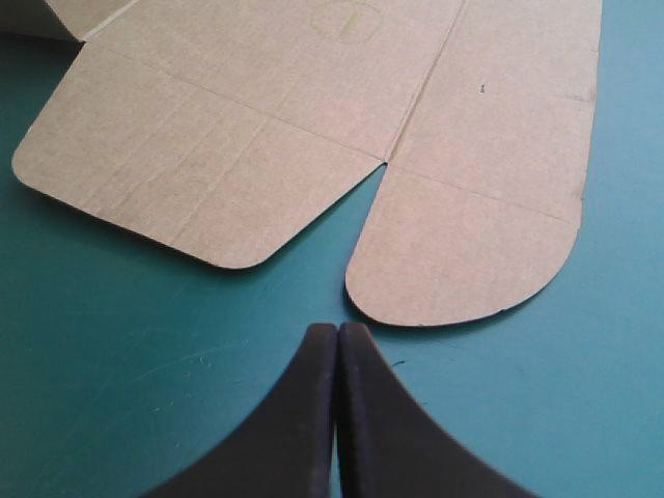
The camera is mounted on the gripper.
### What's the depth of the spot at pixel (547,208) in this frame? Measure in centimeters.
That's 25.5 centimeters.

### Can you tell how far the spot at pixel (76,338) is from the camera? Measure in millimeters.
Estimated at 195 millimeters.

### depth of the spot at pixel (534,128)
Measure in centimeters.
About 29.3 centimeters.

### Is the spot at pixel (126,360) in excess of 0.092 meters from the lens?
yes

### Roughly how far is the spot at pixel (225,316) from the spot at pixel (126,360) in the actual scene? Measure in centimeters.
I'd say 3.9 centimeters.

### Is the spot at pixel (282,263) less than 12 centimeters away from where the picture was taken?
no

